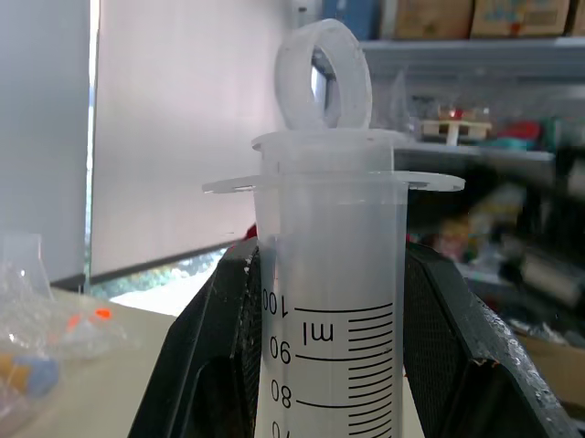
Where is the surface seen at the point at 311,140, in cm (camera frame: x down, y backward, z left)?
(-1.9, -8.3, -0.4)

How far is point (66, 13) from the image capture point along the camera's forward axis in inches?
31.37

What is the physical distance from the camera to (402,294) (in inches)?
3.43

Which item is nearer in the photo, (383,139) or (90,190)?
(383,139)

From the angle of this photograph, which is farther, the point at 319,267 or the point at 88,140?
the point at 88,140

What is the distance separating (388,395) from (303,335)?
27mm

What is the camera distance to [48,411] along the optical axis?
0.35 metres

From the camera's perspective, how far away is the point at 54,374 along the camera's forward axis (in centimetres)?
34.5

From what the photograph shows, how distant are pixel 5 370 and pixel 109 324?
0.563 feet

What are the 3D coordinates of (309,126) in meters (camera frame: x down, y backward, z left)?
(-0.024, -0.088, -0.004)

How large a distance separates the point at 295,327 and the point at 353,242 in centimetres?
2.4

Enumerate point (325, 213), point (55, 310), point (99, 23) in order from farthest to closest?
1. point (99, 23)
2. point (55, 310)
3. point (325, 213)

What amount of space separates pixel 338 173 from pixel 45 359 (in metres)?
0.40

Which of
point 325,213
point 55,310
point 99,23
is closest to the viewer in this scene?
point 325,213

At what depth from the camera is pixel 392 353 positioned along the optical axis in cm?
8.5

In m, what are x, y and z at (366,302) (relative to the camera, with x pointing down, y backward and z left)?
(0.018, -0.081, -0.017)

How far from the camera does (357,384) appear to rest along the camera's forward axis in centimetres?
8.3

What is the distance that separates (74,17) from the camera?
2.664ft

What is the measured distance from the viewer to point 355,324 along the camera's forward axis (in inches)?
3.17

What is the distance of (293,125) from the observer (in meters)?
0.09

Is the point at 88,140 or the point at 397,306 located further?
the point at 88,140

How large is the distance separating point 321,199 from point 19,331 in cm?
44.0
